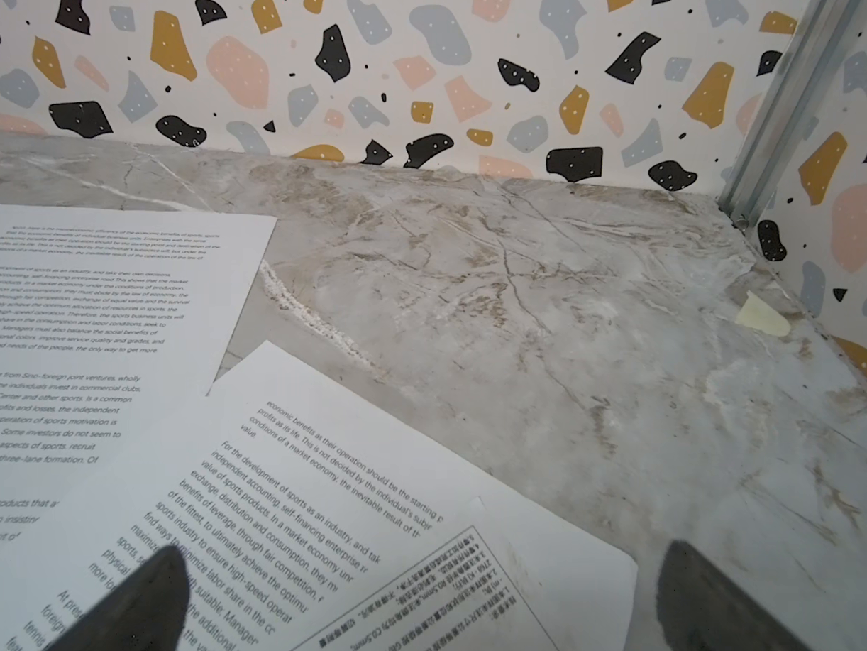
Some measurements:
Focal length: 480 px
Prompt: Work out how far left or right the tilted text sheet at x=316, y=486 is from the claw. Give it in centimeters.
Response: 4.6 centimeters left.

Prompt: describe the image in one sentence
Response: A grey marble-look surface with printed pages at the lower left, a small pale yellow scrap at the right, and terrazzo-patterned panels behind, with two dark blurry gripper tips at the bottom edge.

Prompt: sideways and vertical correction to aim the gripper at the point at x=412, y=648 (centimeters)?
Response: 0.3 centimeters left, 9.0 centimeters down.

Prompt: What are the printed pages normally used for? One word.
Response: Reading

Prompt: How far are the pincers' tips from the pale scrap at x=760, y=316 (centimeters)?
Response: 31.8 centimeters.

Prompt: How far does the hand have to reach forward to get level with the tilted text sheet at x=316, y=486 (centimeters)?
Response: 8.9 centimeters.

